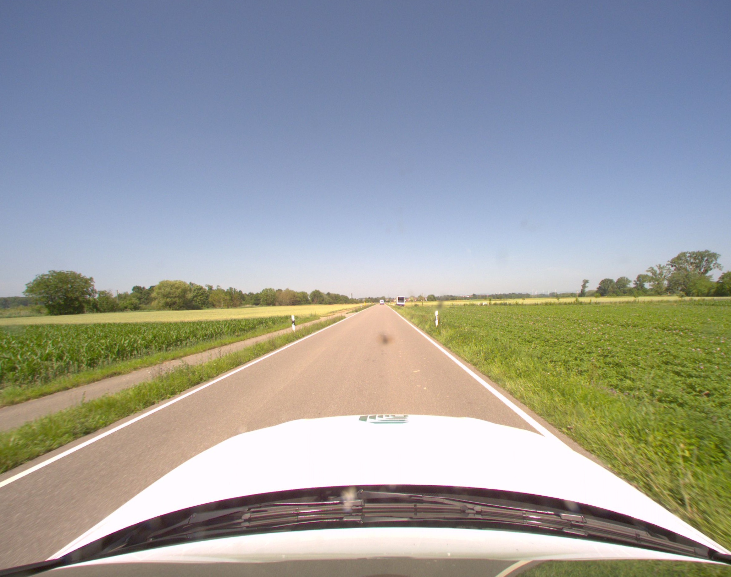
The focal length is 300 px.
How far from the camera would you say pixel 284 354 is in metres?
9.85

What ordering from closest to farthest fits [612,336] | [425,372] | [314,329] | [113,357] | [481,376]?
[481,376]
[425,372]
[113,357]
[612,336]
[314,329]

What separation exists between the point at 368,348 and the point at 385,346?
0.64m

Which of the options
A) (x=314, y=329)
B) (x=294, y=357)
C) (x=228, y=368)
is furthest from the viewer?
(x=314, y=329)

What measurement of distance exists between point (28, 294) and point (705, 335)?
125m

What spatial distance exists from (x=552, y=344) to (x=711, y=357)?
3801mm

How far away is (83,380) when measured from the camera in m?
8.33

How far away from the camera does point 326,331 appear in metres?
17.3

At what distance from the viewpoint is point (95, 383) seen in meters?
8.40

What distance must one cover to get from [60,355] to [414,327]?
1428 cm

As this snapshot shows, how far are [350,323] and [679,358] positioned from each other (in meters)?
17.7

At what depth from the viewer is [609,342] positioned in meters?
10.4

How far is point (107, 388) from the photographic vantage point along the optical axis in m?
7.75

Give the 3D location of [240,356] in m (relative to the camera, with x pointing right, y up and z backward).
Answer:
(-3.47, -1.88, -8.60)

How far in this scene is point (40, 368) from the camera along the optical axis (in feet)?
28.8

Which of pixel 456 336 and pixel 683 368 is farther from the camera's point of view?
pixel 456 336

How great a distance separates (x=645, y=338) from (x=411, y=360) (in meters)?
10.7

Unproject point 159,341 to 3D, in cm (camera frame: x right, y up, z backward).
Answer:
(-850, -218, -1295)

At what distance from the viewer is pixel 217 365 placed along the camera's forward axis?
308 inches

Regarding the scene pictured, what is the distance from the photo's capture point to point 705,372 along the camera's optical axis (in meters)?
5.88

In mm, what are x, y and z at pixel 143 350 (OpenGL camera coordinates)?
(-8314, -2305, -11812)

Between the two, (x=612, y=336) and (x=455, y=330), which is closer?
(x=455, y=330)

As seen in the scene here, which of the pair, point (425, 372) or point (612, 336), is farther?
point (612, 336)
